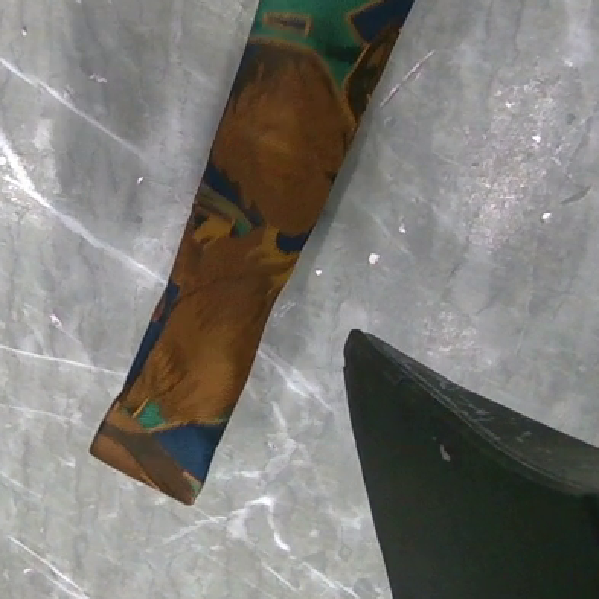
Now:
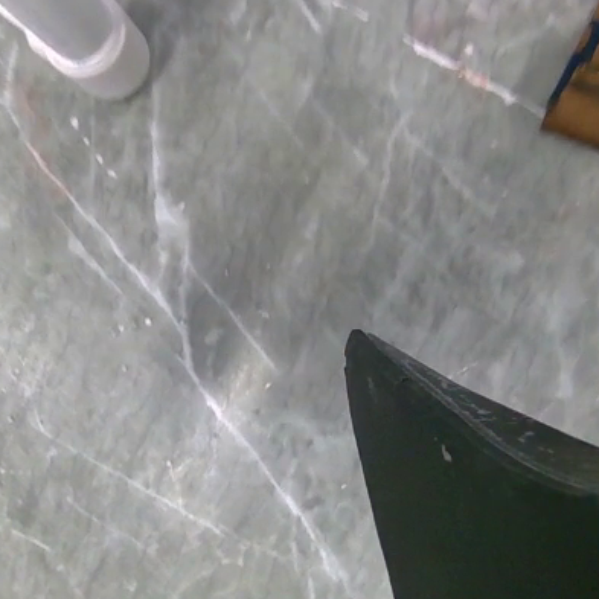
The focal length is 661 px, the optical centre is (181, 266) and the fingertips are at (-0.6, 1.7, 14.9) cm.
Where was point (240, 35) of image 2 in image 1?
out of view
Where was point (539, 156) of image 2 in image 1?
out of view
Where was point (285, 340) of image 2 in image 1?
[141, 108]
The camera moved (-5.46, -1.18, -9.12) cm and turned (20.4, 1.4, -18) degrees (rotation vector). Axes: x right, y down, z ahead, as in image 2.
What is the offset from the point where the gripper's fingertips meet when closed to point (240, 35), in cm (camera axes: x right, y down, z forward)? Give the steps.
Match in image 1: out of view, so can't triangulate
Depth by eye: about 28.1 cm
Right of the camera = (x - centre x) * depth / focal length = (240 - 181) * 28.1 / 661 = 2.5 cm
Down from the camera = (y - centre y) * depth / focal length = (35 - 266) * 28.1 / 661 = -9.8 cm
From the fingertips = (right, down, depth) - fingertips = (2.5, -9.8, 28.1) - (-0.6, 1.7, 14.9) = (3.1, -11.5, 13.2) cm
Between the fingers? no
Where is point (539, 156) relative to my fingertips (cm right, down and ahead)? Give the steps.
Match in image 1: out of view, so can't triangulate
Depth by eye: about 25.3 cm
Right of the camera: about 13.9 cm
Down from the camera: about -4.3 cm
From the fingertips = (right, down, depth) - fingertips = (13.9, -4.3, 25.3) - (-0.6, 1.7, 14.9) = (14.5, -6.0, 10.4) cm
Between the fingers? no
